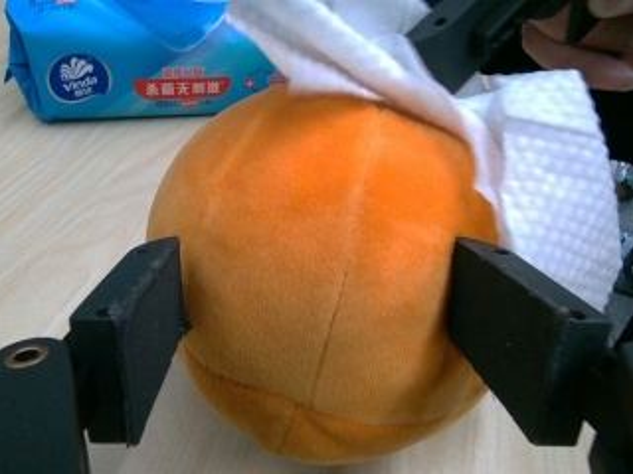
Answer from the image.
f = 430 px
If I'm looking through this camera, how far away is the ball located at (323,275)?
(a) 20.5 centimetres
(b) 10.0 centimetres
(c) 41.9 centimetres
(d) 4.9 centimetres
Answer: b
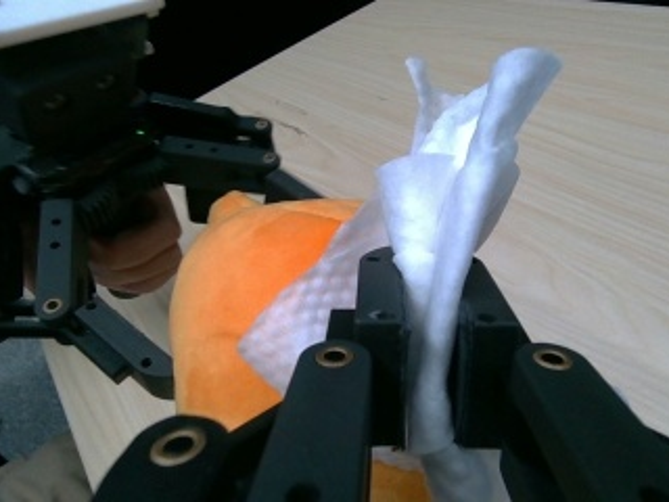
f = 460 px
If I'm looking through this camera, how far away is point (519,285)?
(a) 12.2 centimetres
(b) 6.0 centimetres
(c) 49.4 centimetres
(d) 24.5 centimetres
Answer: d
